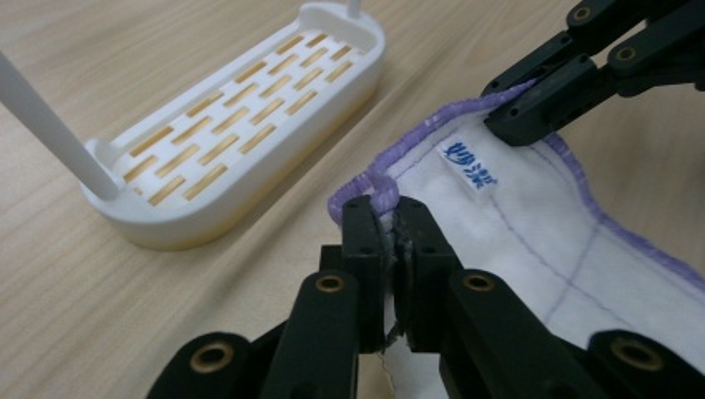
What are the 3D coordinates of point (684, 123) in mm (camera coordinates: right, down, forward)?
(196, -44, 210)

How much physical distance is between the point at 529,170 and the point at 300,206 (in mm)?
95

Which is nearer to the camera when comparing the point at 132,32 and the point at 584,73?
the point at 584,73

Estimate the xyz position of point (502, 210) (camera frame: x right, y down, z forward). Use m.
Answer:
(0.051, 0.004, 0.119)

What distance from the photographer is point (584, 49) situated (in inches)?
5.17

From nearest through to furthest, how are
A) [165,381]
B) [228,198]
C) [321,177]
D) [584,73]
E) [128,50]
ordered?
[165,381] → [584,73] → [228,198] → [321,177] → [128,50]

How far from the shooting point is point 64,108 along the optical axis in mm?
186

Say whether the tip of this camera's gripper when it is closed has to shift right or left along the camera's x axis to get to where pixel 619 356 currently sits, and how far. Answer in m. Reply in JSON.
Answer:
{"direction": "right", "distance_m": 0.029}

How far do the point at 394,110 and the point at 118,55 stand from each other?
6.50 inches

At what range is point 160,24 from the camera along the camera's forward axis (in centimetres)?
22.9

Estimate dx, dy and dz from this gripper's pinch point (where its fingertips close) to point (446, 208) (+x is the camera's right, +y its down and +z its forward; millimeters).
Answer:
(19, -4, 1)

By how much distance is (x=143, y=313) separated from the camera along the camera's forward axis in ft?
0.439

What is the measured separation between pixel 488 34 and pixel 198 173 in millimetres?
211

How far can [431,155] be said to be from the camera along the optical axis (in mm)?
121

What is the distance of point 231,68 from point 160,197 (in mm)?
82

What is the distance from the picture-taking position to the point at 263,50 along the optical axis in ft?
0.656

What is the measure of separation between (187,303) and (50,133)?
7.2 cm

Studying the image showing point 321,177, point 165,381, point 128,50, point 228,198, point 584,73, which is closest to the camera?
point 165,381

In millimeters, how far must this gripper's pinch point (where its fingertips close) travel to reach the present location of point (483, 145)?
44

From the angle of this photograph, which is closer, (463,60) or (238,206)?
(238,206)

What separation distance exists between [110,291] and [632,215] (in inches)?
9.14

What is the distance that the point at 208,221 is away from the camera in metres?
0.140

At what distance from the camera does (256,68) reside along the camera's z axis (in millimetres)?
194

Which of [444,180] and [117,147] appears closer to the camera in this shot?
[444,180]

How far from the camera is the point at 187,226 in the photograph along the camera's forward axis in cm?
13.6

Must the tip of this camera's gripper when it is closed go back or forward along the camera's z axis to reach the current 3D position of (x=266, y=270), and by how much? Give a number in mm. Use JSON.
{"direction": "forward", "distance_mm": 33}

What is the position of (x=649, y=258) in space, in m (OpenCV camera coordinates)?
(0.125, 0.025, 0.149)
